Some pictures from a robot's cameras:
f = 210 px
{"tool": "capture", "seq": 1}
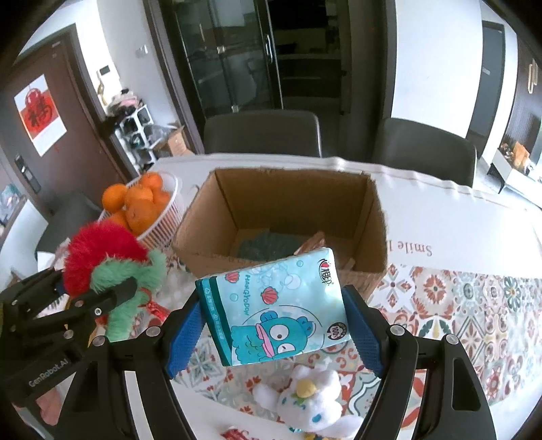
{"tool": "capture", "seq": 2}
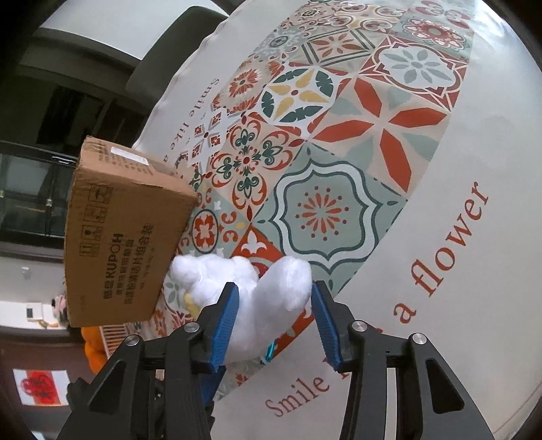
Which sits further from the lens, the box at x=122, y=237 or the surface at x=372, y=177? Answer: the box at x=122, y=237
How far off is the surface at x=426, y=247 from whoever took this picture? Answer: around 116 millimeters
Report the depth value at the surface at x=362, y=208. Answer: around 144 millimeters
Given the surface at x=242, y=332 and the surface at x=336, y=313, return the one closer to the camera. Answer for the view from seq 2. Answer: the surface at x=336, y=313
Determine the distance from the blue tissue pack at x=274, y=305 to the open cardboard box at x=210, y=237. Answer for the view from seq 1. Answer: around 239 millimeters
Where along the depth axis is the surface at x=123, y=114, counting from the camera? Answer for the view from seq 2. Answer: around 2033 millimeters
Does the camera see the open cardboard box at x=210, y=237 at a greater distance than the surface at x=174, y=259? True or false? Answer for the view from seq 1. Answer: false
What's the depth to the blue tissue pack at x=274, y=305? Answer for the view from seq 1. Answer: around 95 millimeters
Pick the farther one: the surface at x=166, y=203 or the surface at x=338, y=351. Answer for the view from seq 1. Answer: the surface at x=166, y=203
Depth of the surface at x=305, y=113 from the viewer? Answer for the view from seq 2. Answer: around 178 millimeters
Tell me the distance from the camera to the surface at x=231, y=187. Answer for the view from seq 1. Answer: around 324 millimeters
